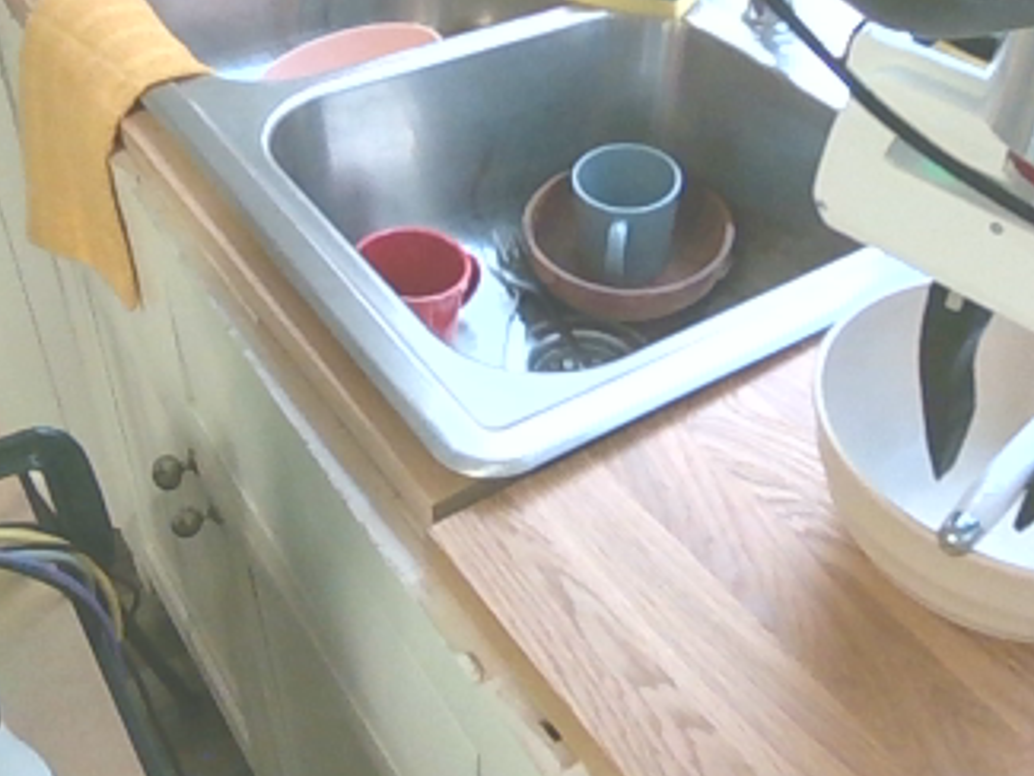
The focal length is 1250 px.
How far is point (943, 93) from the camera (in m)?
0.444
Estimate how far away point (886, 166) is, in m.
0.473
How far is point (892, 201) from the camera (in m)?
0.477
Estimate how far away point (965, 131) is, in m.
0.442
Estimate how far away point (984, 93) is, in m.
0.437
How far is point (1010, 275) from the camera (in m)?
0.451
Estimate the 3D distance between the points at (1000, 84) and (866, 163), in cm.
7.7
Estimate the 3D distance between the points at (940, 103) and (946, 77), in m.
0.010
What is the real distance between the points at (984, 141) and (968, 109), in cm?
1.2
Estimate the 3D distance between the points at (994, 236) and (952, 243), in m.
0.017
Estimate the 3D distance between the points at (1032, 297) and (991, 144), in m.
0.058
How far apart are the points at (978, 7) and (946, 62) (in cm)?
13.4
